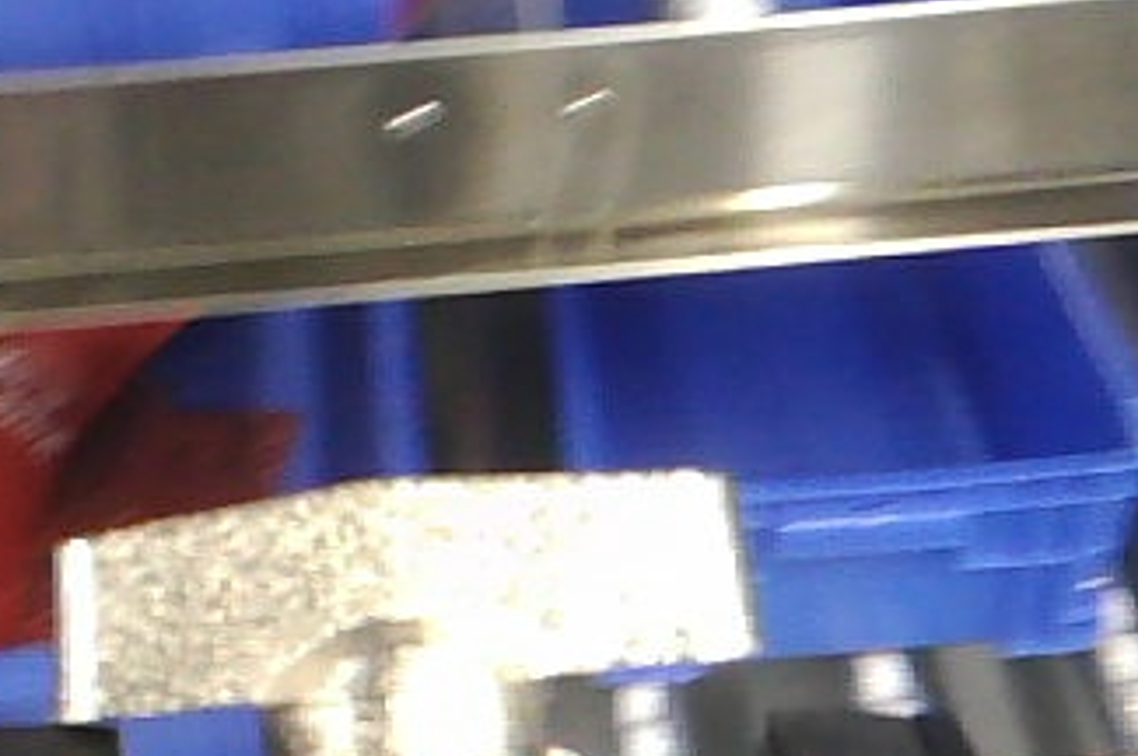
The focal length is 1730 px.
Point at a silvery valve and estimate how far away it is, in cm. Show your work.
Pixel: (393, 614)
Opposite edges: (60, 671), (747, 609)
Size in the image = √((747 - 60)² + (671 - 609)²) = 690 px
True size ≈ 5.2 cm
Distance from the camera = focal length × true size / size in the image = 1730 × 5.2 / 690 = 13.0 cm
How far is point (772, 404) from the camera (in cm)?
111.5
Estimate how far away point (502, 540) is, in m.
0.127
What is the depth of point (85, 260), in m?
0.596
